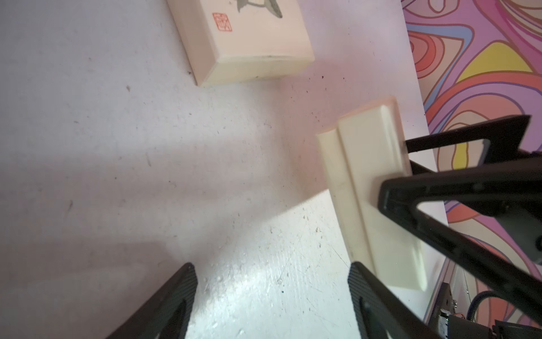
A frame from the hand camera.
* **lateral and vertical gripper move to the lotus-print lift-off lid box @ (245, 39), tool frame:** 0.015m left, then 0.100m up
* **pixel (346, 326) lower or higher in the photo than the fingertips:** lower
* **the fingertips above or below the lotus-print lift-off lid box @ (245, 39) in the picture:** below
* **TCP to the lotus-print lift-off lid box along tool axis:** 0.062m
